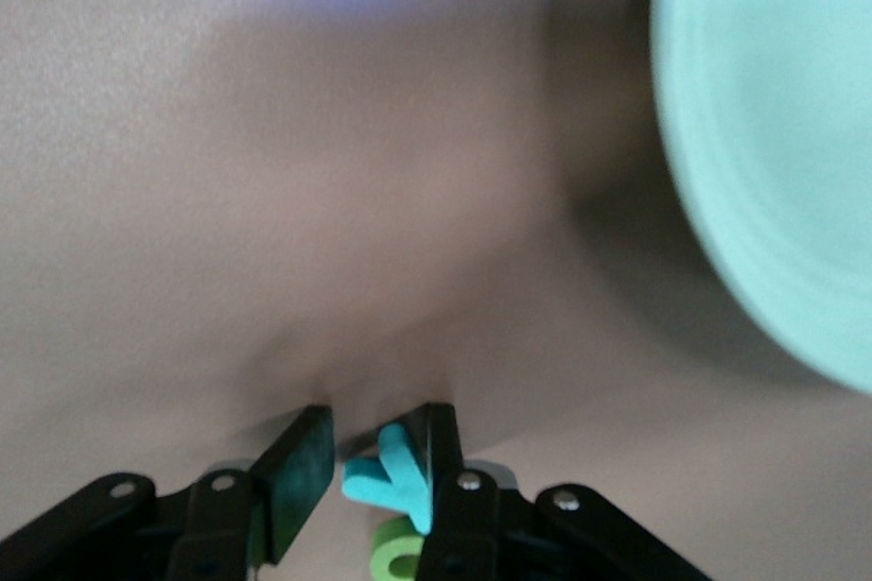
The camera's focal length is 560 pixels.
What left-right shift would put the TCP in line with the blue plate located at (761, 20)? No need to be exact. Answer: 87 mm right
